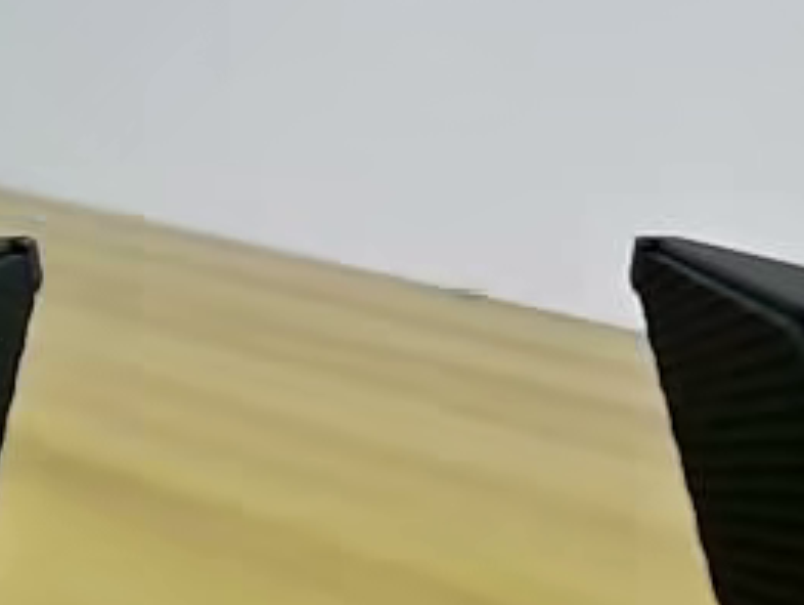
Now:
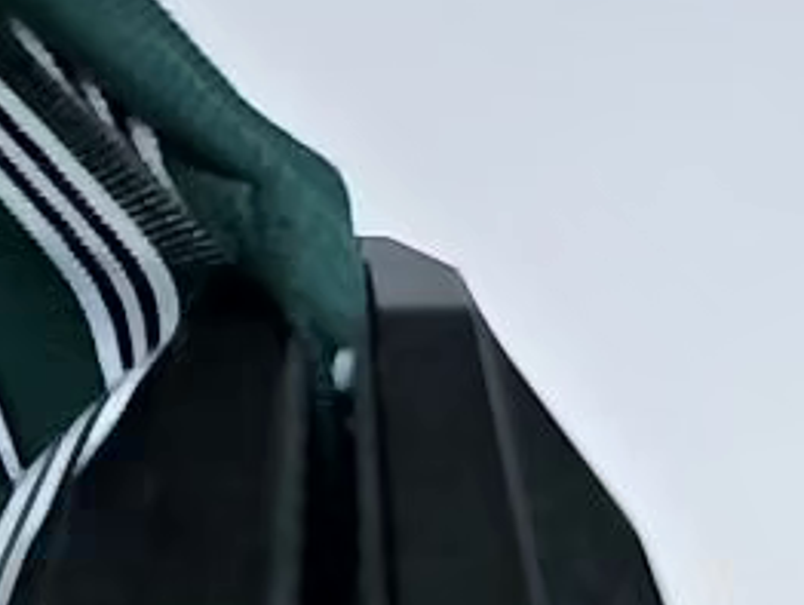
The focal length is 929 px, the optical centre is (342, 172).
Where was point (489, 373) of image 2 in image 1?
on the gripper
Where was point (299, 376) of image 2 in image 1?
on the gripper
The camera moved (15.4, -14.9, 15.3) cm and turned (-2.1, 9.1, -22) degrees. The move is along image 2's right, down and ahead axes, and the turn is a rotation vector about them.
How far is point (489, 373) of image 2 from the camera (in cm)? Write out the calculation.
In image 1: it moves with the camera, so can't triangulate
Estimated depth ≈ 7.0 cm
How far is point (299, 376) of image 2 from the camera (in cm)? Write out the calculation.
In image 1: it moves with the camera, so can't triangulate
Estimated depth ≈ 6.8 cm
